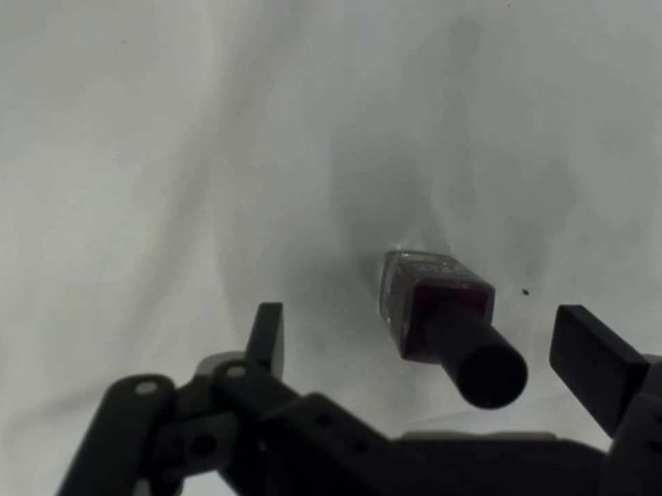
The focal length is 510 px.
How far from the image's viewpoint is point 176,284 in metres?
0.194

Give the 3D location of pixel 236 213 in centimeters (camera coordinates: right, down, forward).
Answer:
(-3.5, -1.3, 19.0)

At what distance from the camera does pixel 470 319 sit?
0.138 meters

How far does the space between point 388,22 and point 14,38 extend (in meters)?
0.130

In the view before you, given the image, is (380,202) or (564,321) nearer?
(564,321)

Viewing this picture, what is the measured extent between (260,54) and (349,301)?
0.097m

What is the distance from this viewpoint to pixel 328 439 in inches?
3.37

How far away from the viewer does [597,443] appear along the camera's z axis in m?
0.219

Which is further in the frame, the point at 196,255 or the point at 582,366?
the point at 196,255

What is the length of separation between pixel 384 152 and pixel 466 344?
0.088 meters

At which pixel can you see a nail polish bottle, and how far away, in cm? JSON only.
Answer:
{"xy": [436, 311], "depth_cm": 15.1}

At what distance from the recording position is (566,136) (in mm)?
190

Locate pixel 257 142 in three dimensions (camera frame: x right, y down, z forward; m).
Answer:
(-0.027, -0.039, 0.185)

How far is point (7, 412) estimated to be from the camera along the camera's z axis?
20.1 centimetres

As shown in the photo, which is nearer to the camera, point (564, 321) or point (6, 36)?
point (564, 321)

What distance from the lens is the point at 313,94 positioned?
0.182 m

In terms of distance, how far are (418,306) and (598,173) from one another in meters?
0.095

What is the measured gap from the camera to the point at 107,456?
87 millimetres
